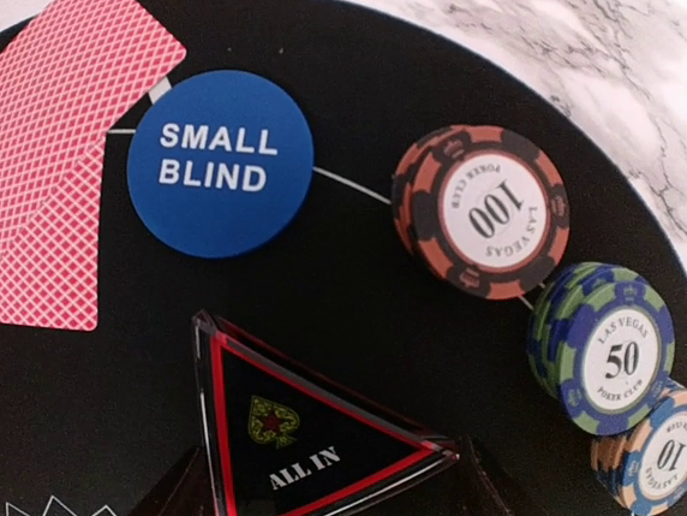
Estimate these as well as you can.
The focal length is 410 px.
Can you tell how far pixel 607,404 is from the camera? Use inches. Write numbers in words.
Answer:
three inches
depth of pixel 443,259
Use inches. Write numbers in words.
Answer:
three inches
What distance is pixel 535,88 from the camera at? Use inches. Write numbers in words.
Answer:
four inches
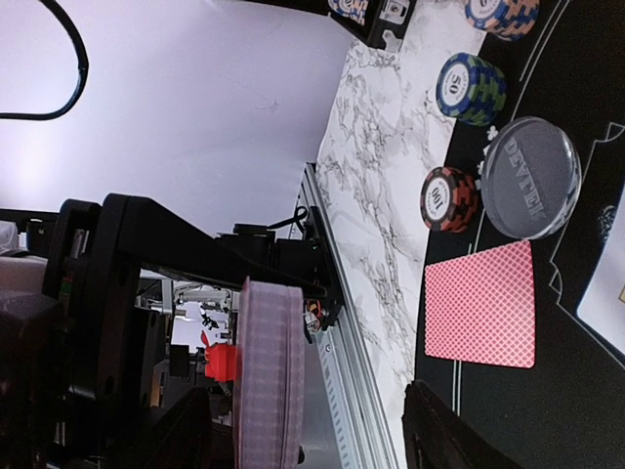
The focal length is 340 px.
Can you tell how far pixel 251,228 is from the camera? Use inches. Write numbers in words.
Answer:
seventeen inches
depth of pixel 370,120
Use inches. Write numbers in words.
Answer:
fourteen inches
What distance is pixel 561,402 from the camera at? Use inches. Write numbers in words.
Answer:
four inches
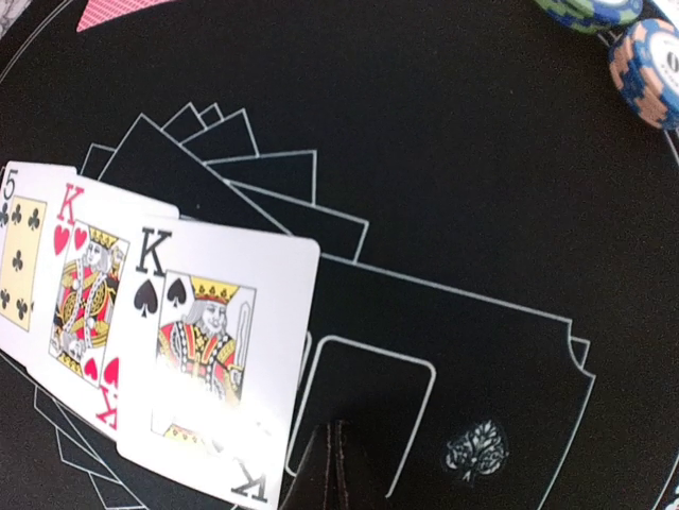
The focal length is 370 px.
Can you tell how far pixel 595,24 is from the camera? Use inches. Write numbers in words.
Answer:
three inches
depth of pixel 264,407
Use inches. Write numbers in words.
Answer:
four inches
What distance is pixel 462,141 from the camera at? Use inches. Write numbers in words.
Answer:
four inches
